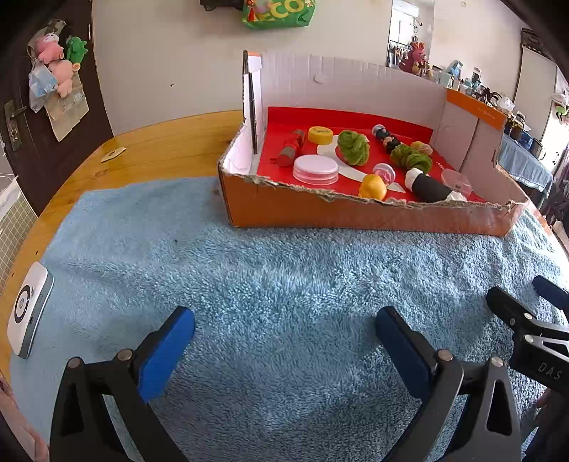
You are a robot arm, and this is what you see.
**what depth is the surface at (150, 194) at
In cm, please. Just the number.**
17.7

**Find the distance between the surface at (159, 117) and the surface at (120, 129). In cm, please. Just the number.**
33.7

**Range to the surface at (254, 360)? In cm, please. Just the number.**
9.5

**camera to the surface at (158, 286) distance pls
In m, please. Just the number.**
0.114

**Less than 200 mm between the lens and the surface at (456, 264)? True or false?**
True.

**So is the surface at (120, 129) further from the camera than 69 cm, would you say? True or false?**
True.

